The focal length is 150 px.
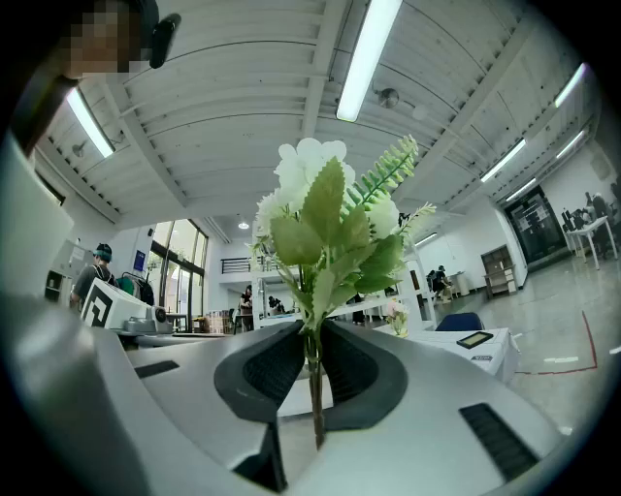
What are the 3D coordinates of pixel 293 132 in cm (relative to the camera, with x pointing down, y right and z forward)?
(-134.9, -22.5, 141.8)

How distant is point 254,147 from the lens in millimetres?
1519

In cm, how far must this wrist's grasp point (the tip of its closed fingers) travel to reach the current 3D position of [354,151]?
225.5

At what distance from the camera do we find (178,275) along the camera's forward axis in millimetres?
3957

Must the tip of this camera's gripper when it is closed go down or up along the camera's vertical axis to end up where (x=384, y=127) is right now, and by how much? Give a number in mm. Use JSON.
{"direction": "up", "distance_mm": 1580}

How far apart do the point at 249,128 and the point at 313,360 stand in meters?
1.98

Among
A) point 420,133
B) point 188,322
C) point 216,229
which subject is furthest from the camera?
point 216,229

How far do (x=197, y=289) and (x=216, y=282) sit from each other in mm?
1003

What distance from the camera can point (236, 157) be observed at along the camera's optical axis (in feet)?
5.19

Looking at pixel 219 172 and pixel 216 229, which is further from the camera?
pixel 216 229

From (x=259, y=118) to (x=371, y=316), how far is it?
5.32m

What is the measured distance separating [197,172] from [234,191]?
0.63 metres

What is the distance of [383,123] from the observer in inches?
53.76

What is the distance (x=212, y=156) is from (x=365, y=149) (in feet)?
6.69

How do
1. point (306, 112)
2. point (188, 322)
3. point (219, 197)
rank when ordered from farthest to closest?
point (188, 322) → point (219, 197) → point (306, 112)

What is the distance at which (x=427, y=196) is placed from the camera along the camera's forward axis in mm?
2799

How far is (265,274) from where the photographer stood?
1275 mm

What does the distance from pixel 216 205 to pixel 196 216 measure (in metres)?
0.41

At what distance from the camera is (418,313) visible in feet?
6.11

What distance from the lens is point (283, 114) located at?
1210 mm

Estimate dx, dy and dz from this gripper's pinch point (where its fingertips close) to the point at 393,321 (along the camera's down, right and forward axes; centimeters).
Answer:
(32.3, 42.5, 55.5)

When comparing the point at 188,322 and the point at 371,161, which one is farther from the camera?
the point at 188,322

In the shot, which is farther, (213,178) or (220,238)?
(220,238)

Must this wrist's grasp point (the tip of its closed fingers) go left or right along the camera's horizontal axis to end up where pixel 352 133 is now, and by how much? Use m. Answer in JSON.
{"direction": "right", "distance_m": 0.498}

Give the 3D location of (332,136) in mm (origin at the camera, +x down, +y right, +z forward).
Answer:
(-1391, 237, 1532)

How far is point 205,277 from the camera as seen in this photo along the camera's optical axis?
18.452ft

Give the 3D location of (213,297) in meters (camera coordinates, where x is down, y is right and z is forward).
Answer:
(2.159, -4.365, 5.570)
